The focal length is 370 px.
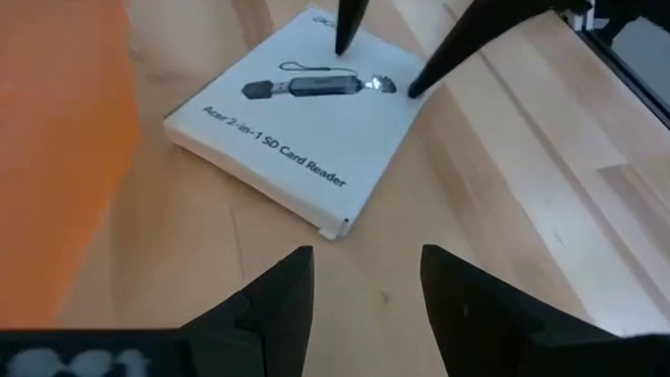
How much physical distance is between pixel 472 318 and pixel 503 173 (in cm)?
13.6

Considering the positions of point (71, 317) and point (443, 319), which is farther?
point (71, 317)

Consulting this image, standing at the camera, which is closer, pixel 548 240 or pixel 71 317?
pixel 71 317

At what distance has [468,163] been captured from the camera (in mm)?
191

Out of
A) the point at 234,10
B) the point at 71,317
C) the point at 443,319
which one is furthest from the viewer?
the point at 234,10

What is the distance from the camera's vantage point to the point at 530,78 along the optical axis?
9.61 inches

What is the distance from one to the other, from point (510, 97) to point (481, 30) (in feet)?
0.28

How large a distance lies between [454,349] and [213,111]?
137 mm

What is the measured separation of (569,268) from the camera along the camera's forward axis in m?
0.17

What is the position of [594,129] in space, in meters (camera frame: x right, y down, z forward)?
(0.160, -0.036, 0.225)

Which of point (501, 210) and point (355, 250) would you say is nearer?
point (355, 250)

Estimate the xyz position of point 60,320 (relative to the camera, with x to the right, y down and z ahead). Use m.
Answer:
(-0.091, 0.044, 0.121)

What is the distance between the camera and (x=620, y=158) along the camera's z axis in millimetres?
214

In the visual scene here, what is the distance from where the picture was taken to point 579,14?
0.944 feet

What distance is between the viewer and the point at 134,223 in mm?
144

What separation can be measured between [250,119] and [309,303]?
0.331 ft

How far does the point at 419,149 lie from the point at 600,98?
15.1 cm

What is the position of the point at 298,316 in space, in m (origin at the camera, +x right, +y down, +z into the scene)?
(-0.008, 0.027, 0.079)

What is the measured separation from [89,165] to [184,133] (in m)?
0.04

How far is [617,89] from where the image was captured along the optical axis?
0.26 meters

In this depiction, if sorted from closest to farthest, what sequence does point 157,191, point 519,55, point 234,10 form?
point 157,191 < point 234,10 < point 519,55

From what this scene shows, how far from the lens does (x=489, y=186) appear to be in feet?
0.61

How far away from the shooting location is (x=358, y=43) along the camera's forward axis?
21.2 cm
